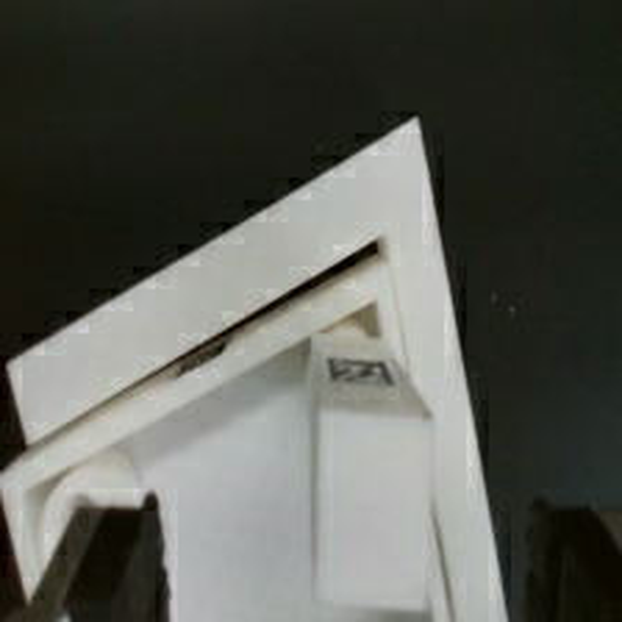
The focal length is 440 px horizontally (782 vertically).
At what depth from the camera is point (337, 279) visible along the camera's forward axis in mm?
178

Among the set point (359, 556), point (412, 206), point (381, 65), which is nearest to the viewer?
point (359, 556)

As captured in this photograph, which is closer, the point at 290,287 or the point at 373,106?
the point at 290,287

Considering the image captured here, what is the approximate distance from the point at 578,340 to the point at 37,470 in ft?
0.782

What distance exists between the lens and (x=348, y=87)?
0.196 m

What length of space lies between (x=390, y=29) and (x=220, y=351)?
0.108m

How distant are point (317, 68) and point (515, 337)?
0.377 ft

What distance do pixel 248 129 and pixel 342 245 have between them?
5.7 cm

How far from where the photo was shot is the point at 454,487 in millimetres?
178

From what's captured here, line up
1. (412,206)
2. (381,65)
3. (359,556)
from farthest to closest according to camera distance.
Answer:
1. (381,65)
2. (412,206)
3. (359,556)

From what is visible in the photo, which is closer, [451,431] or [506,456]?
[451,431]

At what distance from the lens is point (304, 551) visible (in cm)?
20.7

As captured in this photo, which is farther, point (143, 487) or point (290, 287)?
point (143, 487)

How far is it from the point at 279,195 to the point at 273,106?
2.2cm

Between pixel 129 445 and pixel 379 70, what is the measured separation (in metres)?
0.148

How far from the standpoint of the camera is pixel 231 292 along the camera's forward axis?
0.568 feet

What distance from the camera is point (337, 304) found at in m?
0.174

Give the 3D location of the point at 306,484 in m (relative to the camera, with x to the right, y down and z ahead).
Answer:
(-0.004, 0.047, 0.205)

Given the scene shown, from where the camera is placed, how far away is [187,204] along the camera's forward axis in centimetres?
19.8

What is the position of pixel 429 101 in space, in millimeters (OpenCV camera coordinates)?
(51, -52, 198)

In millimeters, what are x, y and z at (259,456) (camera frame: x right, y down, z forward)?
(-26, 39, 203)

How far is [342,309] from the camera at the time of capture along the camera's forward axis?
174 mm

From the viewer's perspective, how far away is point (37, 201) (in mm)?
197
